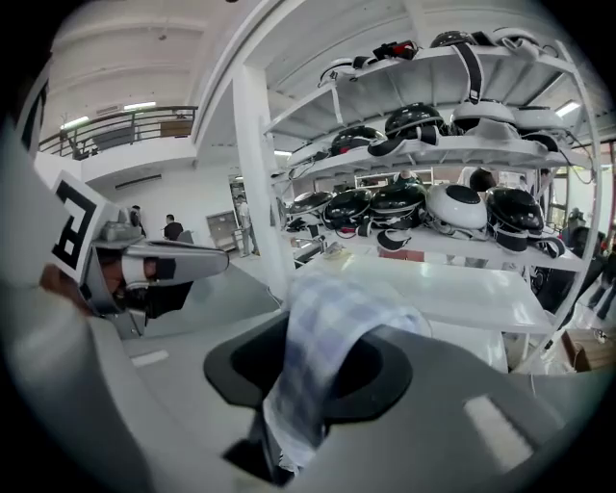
viewer distance to the spot at (424, 270): 0.945 m
the spot at (260, 282) z distance from camera: 1.841 m
the spot at (307, 209) range from camera: 1.019 m
the spot at (294, 227) depth: 1.007 m
the spot at (283, 116) range from camera: 0.768 m
straight-line distance the spot at (294, 227) to the spot at (191, 197): 4.067 m
